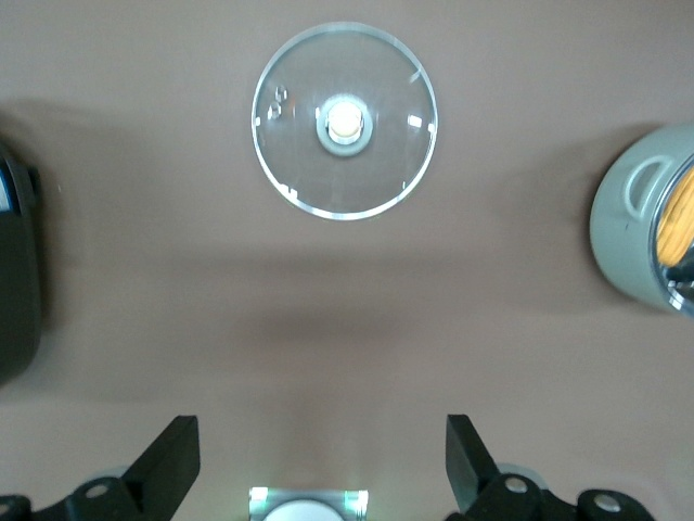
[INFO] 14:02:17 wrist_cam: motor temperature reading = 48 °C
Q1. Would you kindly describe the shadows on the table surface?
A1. Soft and diffuse

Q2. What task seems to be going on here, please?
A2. Apparently handling cookware, perhaps covering a pot

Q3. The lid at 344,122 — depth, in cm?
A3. 52.9

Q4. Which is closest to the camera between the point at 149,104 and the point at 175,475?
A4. point at 175,475

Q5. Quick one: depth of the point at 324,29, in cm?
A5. 51.4

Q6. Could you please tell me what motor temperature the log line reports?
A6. 48 °C

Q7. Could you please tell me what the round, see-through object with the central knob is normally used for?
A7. It is normally used to cover a pot or pan during cooking.

